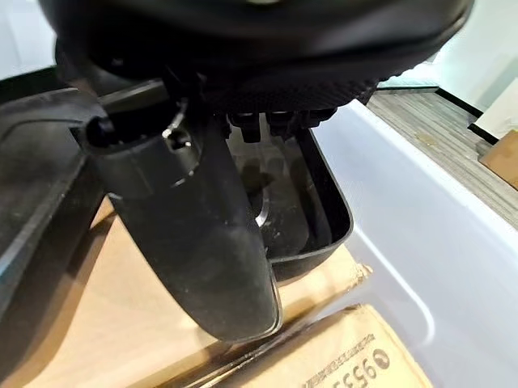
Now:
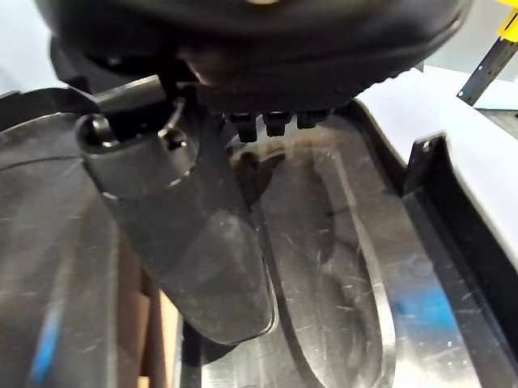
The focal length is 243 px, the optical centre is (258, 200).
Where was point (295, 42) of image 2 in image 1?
on the gripper
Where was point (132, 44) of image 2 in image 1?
on the gripper
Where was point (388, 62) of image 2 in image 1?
on the gripper
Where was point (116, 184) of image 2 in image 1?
on the gripper
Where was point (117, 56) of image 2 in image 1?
on the gripper
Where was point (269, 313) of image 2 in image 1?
on the gripper
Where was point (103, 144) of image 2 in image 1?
on the gripper
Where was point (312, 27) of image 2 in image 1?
on the gripper
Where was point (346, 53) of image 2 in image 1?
on the gripper
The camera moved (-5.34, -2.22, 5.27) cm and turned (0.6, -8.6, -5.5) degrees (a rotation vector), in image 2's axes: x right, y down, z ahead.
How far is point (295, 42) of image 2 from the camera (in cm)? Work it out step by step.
Same point in image 1: it moves with the camera, so can't triangulate
Depth by eye ~ 5.2 cm
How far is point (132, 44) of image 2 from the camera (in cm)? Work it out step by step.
Same point in image 1: it moves with the camera, so can't triangulate
Depth by eye ~ 4.9 cm
